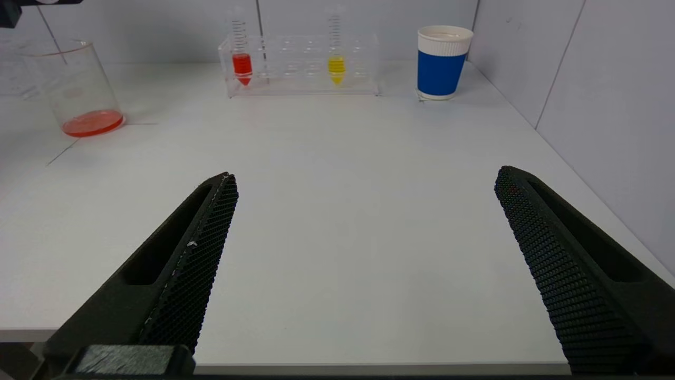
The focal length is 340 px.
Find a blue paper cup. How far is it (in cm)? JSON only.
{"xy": [444, 41], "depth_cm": 45.5}
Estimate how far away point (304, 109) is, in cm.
49.5
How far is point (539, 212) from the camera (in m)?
0.098
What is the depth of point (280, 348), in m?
0.217
